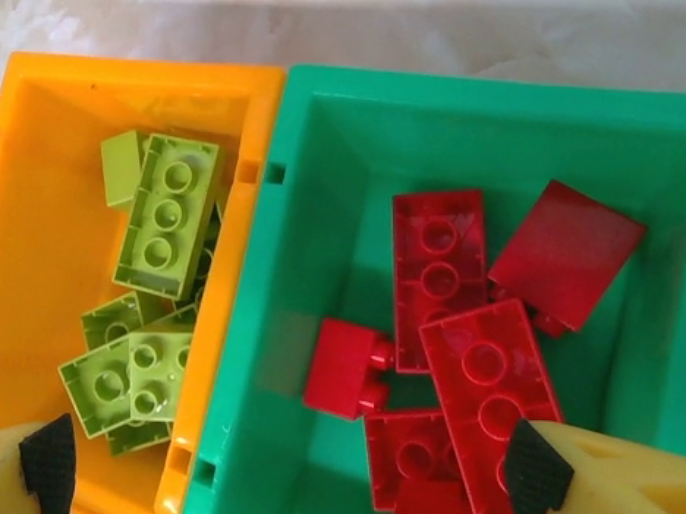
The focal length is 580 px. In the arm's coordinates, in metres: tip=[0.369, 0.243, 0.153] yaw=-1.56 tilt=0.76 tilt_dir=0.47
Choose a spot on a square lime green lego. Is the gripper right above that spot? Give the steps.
Square lime green lego: at (97, 381)
Where the gripper would land: (420, 401)
Error right in the image ≈ -0.125 m
Error up in the image ≈ 0.006 m
Image right, in the arm's axes = (cos(yaw), sin(yaw)) = (cos(-1.56), sin(-1.56)) = (0.011, -1.000)
Image up, in the arm's axes = (-sin(yaw), cos(yaw)) = (1.000, 0.011)
Move = error right × image right + error up × image up = -0.125 × (0.011, -1.000) + 0.006 × (1.000, 0.011) = (0.005, 0.125) m
Target = tip + move = (0.369, 0.243) + (0.005, 0.125) = (0.374, 0.368) m
Distance to move = √(0.005² + 0.125²) = 0.125 m
Lined up (within 0.02 m)? 0.125 ≥ 0.02, so no
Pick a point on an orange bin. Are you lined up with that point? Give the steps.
Orange bin: at (41, 235)
Where the gripper would land: (420, 401)
Error right in the image ≈ -0.148 m
Error up in the image ≈ 0.067 m
Image right, in the arm's axes = (cos(yaw), sin(yaw)) = (cos(-1.56), sin(-1.56)) = (0.011, -1.000)
Image up, in the arm's axes = (-sin(yaw), cos(yaw)) = (1.000, 0.011)
Move = error right × image right + error up × image up = -0.148 × (0.011, -1.000) + 0.067 × (1.000, 0.011) = (0.065, 0.149) m
Target = tip + move = (0.369, 0.243) + (0.065, 0.149) = (0.434, 0.392) m
Distance to move = √(0.065² + 0.149²) = 0.163 m
Lined up (within 0.02 m)? 0.163 ≥ 0.02, so no
